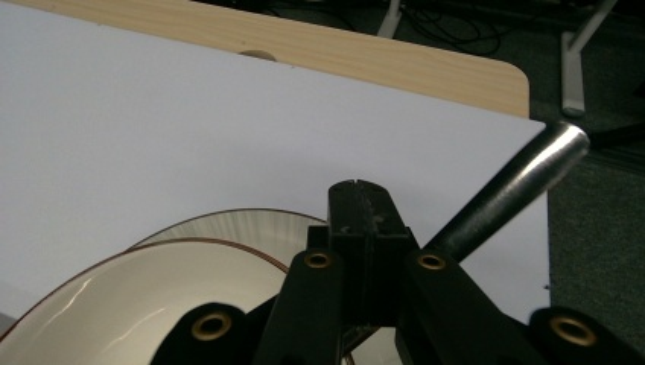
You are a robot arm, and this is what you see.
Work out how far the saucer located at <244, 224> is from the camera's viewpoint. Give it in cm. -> approx. 16.8 centimetres
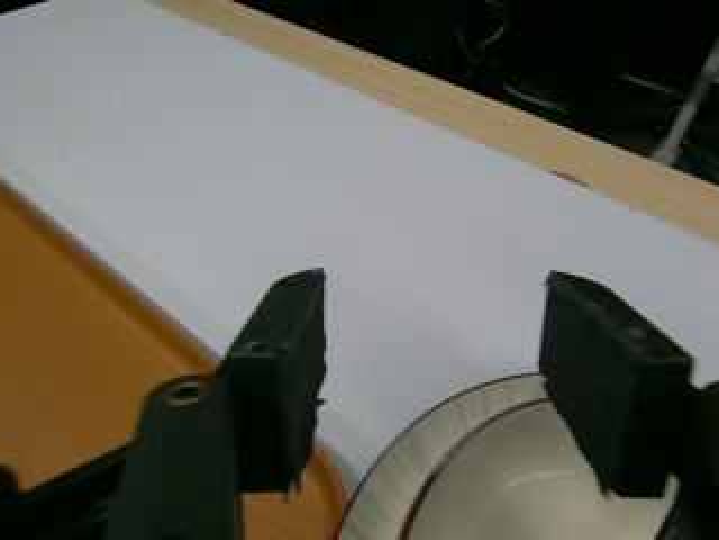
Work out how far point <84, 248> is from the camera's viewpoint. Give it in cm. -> approx. 28.6 centimetres
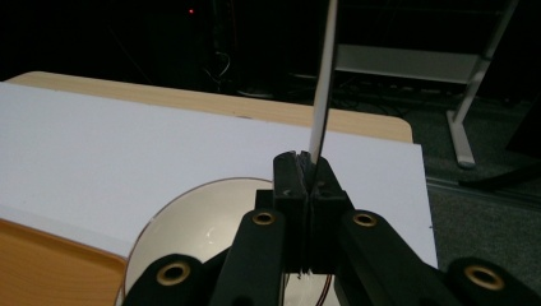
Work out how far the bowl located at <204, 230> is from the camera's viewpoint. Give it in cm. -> approx. 19.5 centimetres
